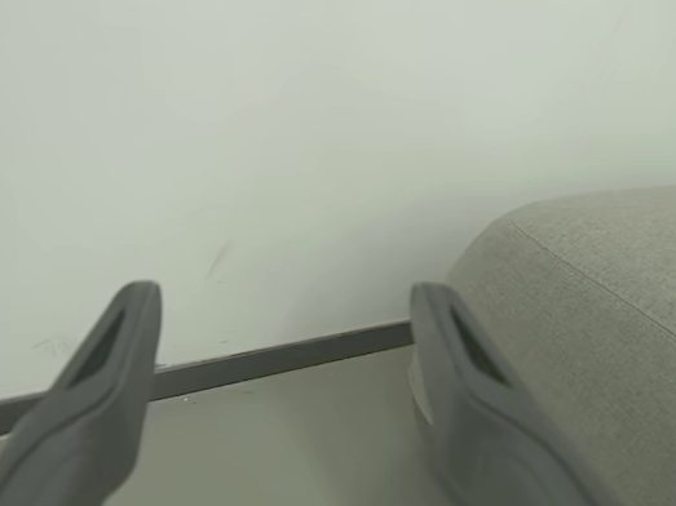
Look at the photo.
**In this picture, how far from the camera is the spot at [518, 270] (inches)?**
22.1 in.

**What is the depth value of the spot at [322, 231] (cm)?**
76.7 cm.

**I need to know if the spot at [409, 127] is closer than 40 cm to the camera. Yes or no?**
No.

